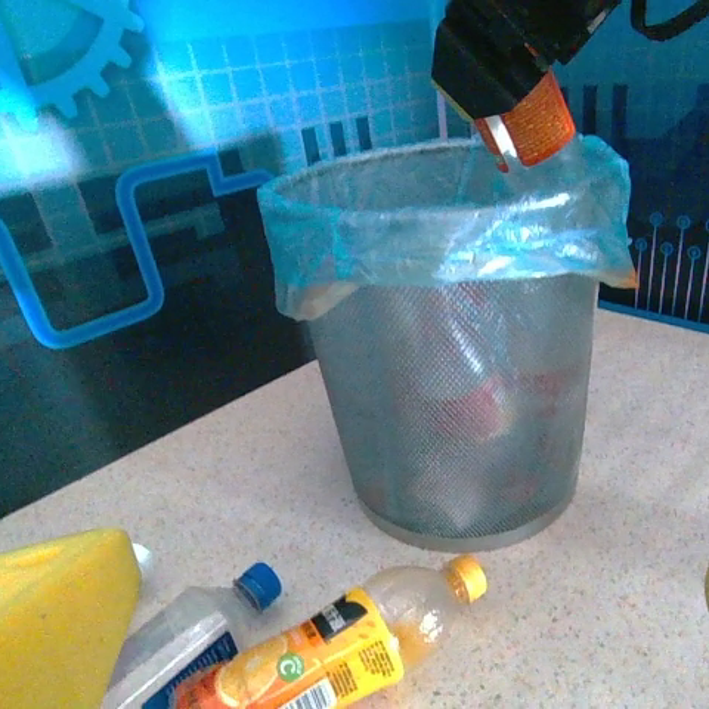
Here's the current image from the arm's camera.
Suppose the orange juice bottle seen at (356, 649) is moved to where the blue-capped bottle seen at (209, 624) now sits. Which way does it go in the image, left or right?
left

Which has fewer pixel columns between it and the image's left edge: the orange juice bottle seen at (356, 649) or the blue-capped bottle seen at (209, 624)?
the blue-capped bottle

